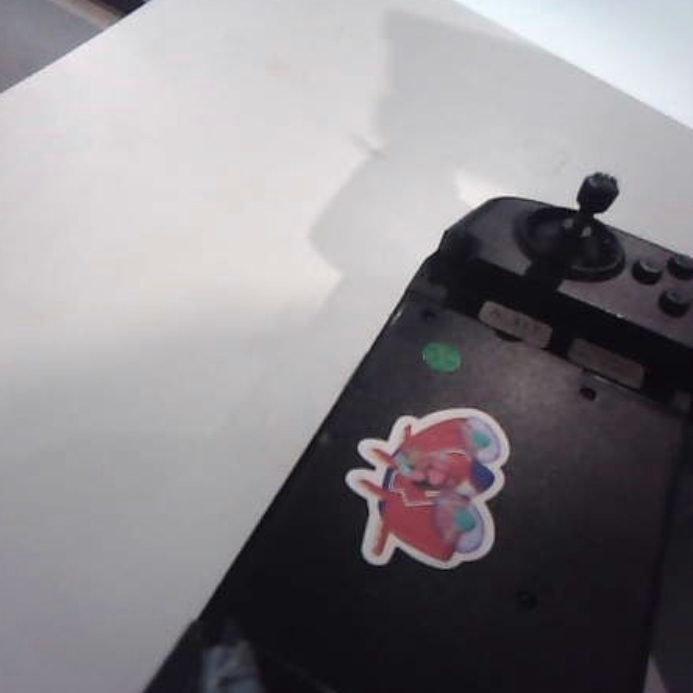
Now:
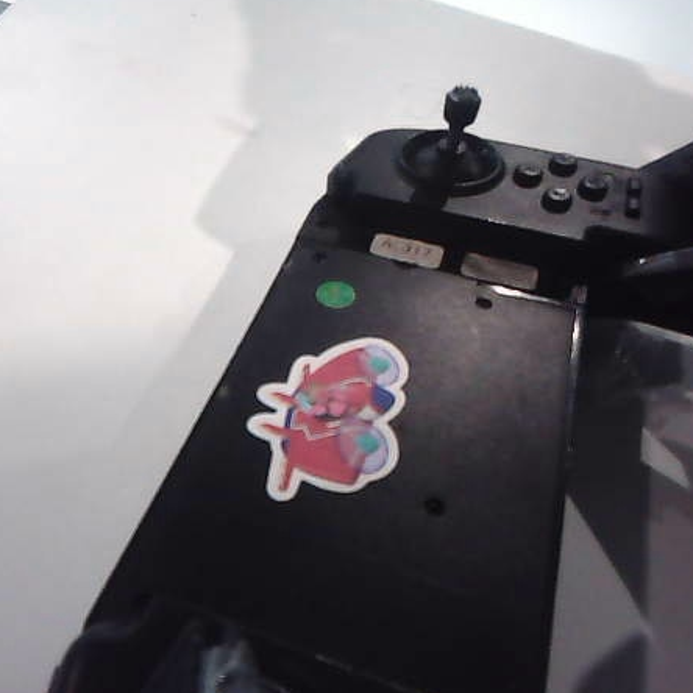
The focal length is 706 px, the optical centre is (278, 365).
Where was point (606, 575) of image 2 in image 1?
[652, 685]
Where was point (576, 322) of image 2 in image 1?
[677, 430]
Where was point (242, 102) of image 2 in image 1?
[373, 124]
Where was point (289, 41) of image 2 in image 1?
[427, 72]
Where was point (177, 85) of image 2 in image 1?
[313, 93]
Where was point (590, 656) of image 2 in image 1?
out of view
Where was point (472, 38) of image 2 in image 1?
[604, 107]
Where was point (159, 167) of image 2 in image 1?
[284, 173]
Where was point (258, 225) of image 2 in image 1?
[369, 252]
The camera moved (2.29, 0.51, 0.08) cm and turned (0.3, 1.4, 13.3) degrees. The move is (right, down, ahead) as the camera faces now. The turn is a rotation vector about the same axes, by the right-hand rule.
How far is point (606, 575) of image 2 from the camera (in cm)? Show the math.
Same point in image 1: (652, 685)
Lens distortion: small
Without the rotation = (652, 685) rotated by (-0.3, -1.4, -13.3) degrees = (694, 593)
Shift in x = 694 - 606 = 88 px
Pixels from centre = 694 - 278 = 416 px
Depth = (focal length * move right - pixels from centre * move ahead) / shift = (706 * 2.29 - 416 * 0.08) / 88 = (1616.74 - 33.28) / 88 = 1583.46 / 88 = 18.0 cm
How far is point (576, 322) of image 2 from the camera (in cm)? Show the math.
Same point in image 1: (677, 430)
Lens distortion: small
Without the rotation = (677, 430) rotated by (-0.3, -1.4, -13.3) degrees = (659, 342)
Shift in x = 659 - 576 = 83 px
Pixels from centre = 659 - 278 = 381 px
Depth = (focal length * move right - pixels from centre * move ahead) / shift = (706 * 2.29 - 381 * 0.08) / 83 = (1616.74 - 30.48) / 83 = 1586.26 / 83 = 19.1 cm
